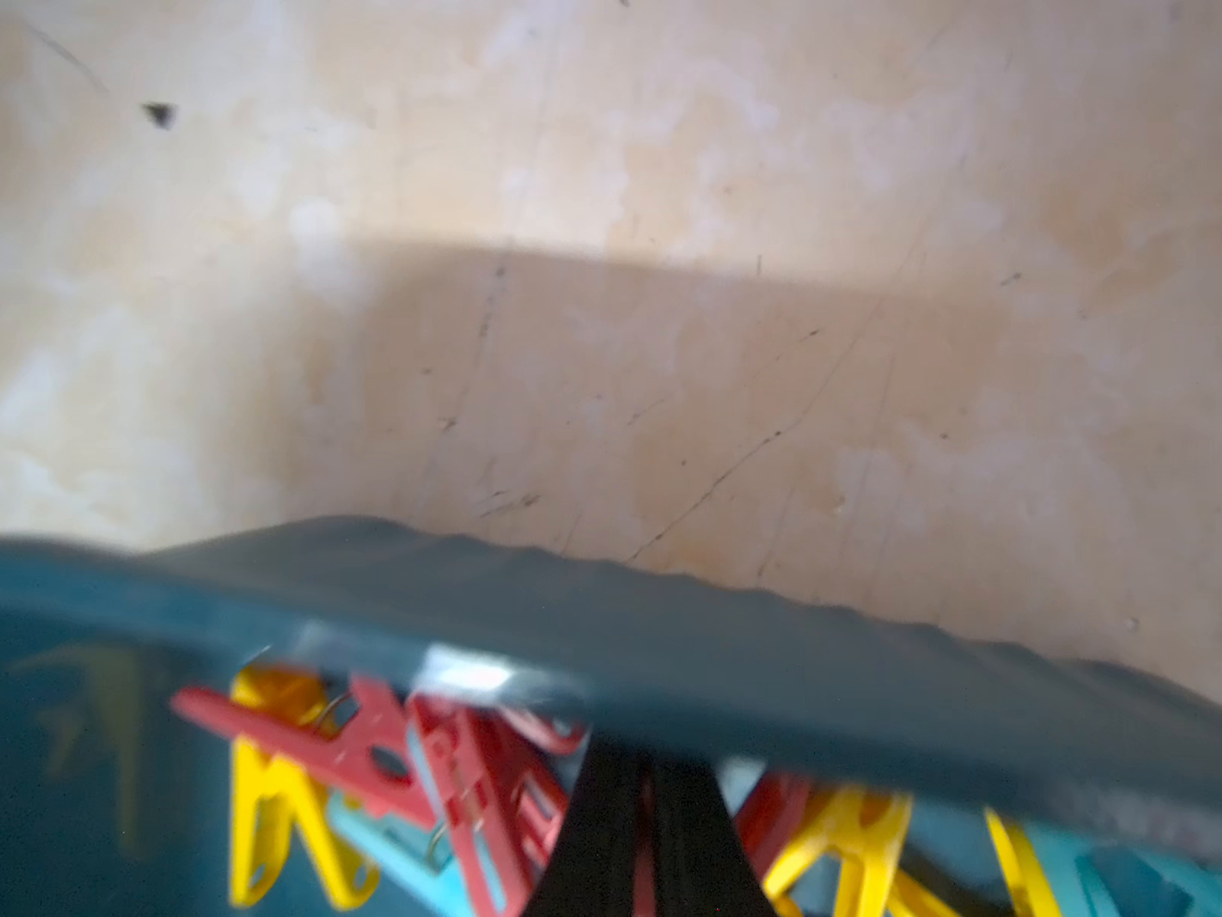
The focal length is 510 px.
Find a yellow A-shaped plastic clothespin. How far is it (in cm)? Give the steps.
Position in the image: (855, 823)
Edge pixels: (789, 842), (896, 868)
Apparent size = √((896 − 789)² + (868 − 842)²) = 110 px
Actual size ≈ 2.2 cm
Distance from the camera = focal length × actual size ÷ apparent size = 510 × 2.2 ÷ 110 = 10.2 cm
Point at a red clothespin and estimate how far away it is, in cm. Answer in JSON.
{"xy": [504, 800], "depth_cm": 10.6}
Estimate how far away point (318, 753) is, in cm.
10.6
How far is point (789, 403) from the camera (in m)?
0.108
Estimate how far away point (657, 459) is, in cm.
11.3
